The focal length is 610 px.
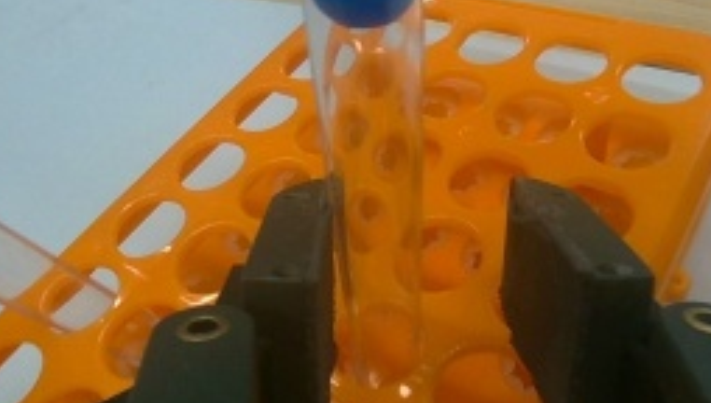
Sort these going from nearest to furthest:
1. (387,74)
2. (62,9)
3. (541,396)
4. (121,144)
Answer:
(387,74) < (541,396) < (121,144) < (62,9)

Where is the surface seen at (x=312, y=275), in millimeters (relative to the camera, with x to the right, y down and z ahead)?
(-5, 9, 73)

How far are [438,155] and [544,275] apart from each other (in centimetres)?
6.7

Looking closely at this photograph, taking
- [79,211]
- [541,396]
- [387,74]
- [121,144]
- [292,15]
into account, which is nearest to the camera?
[387,74]

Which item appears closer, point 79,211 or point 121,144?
point 79,211

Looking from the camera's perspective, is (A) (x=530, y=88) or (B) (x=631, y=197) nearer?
(B) (x=631, y=197)

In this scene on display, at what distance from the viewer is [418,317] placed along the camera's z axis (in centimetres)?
10.4

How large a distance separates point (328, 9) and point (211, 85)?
0.722 feet

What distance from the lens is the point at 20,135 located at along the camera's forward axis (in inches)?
11.06

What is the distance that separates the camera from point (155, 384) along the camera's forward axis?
0.206 feet

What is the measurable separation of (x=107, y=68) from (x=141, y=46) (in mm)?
20

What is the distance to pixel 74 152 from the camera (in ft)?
0.864

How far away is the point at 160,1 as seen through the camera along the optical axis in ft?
1.102

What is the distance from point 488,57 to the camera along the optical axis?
6.72 inches

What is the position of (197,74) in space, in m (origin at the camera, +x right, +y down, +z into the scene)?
(-0.071, -0.057, 0.281)

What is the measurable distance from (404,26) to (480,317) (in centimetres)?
6.5

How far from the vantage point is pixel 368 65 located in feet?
0.217

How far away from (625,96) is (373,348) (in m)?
0.087

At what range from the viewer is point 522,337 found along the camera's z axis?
94 millimetres

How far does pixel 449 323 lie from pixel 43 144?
0.745ft

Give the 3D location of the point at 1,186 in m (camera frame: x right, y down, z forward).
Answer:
(-0.147, -0.006, 0.259)

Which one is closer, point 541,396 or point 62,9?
point 541,396

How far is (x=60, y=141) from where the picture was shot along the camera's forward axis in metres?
0.271
